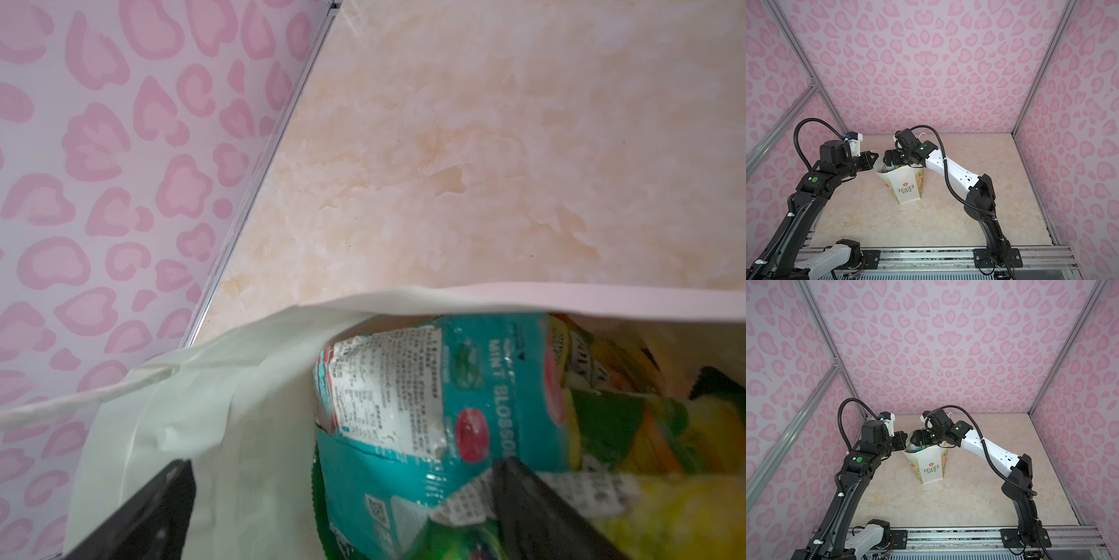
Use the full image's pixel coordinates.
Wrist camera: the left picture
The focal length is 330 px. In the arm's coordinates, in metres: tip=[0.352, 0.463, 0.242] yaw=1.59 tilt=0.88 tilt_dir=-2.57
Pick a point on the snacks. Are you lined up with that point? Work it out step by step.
Snacks: pixel (408, 403)
Spot straight below the gripper: (396, 450)
Offset right in the picture ≈ 0.007 m
Offset up in the picture ≈ 0.017 m
Picture right, in the arm's axes = (cos(yaw), sin(yaw)) = (cos(1.59), sin(1.59)) = (-0.019, 1.000)
Picture up, in the arm's axes = (-sin(yaw), cos(yaw)) = (-1.000, -0.019)
Move = offset right × picture right + offset up × picture up = 0.007 × (-0.019, 1.000) + 0.017 × (-1.000, -0.019) = (-0.017, 0.007) m
Target = tip + move = (0.352, 0.463) + (-0.017, 0.007) = (0.335, 0.470) m
Distance to move = √((-0.017)² + 0.007²) = 0.018 m
Lined up (within 0.02 m)? 0.018 < 0.02, so yes
